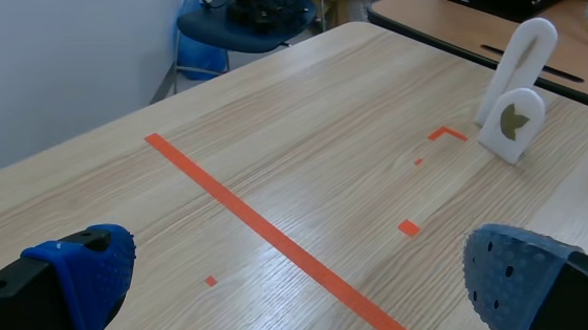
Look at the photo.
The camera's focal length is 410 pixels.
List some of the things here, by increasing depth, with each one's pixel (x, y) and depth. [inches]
1. white plastic stand: [532, 43]; 19.2 in
2. white plastic stand: [518, 114]; 19.4 in

